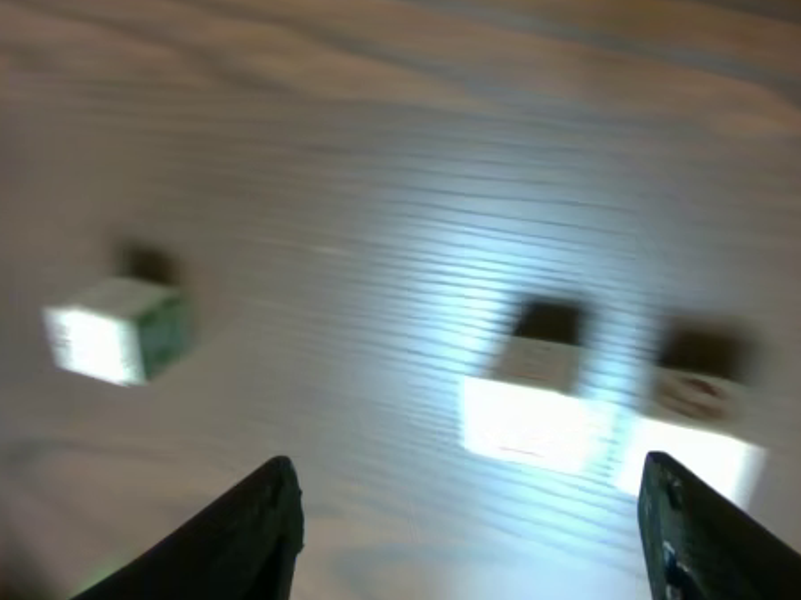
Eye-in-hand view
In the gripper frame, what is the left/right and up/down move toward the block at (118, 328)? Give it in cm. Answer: In the gripper's frame, pointing the fingers straight at the block at (118, 328) calls for a shift of 12.6 cm to the left and 2.9 cm down.
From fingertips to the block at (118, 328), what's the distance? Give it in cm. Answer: From the fingertips, the distance to the block at (118, 328) comes to 17.2 cm.
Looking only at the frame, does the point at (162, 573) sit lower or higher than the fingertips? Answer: The point at (162, 573) is lower in the frame.
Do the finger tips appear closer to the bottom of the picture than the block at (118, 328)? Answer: Yes.
